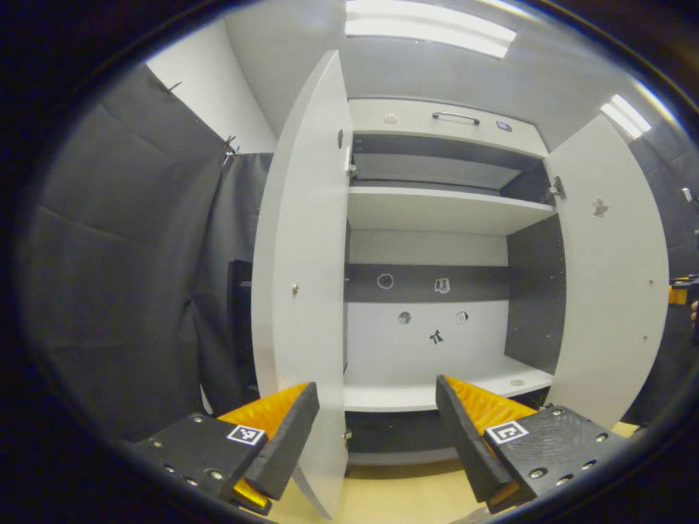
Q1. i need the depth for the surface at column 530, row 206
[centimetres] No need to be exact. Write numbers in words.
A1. thirty-seven centimetres

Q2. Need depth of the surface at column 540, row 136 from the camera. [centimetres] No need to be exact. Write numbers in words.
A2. thirty-eight centimetres

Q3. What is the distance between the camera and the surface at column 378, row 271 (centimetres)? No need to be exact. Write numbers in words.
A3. sixty centimetres

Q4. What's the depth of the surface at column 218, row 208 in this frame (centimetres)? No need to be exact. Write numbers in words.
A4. ninety-three centimetres

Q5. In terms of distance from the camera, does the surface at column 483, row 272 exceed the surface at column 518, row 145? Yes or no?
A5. yes

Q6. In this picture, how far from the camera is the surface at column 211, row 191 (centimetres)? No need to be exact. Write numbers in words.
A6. ninety-three centimetres

